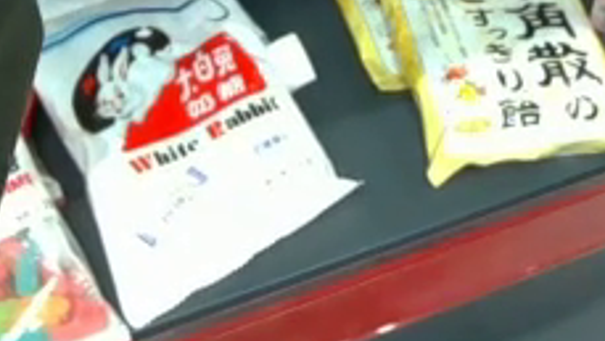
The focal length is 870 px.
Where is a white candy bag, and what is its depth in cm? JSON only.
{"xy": [167, 104], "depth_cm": 47.2}
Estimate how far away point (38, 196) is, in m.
0.44
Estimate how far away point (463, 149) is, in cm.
47.7
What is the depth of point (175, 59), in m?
0.49
